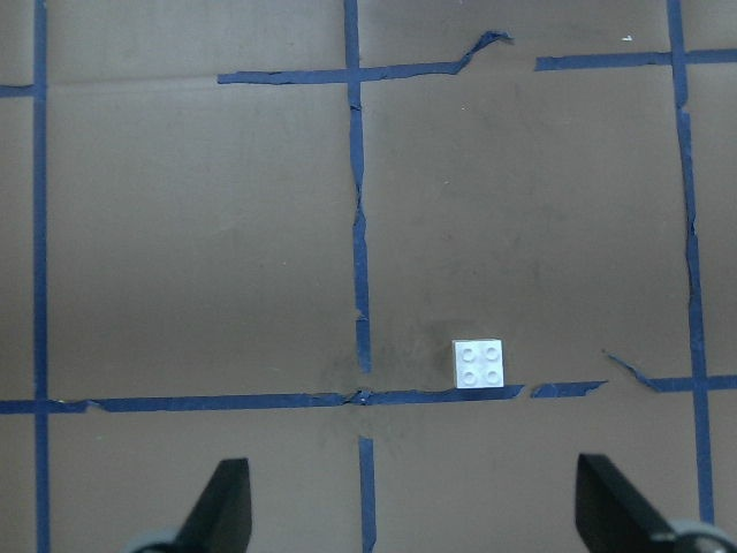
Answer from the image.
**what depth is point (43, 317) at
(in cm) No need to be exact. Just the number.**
40

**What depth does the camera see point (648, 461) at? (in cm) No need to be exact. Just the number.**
38

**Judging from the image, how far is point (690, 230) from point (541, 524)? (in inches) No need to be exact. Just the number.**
9

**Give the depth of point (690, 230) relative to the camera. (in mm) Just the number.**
386

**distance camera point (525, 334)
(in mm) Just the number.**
386

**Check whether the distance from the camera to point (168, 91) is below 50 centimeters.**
yes

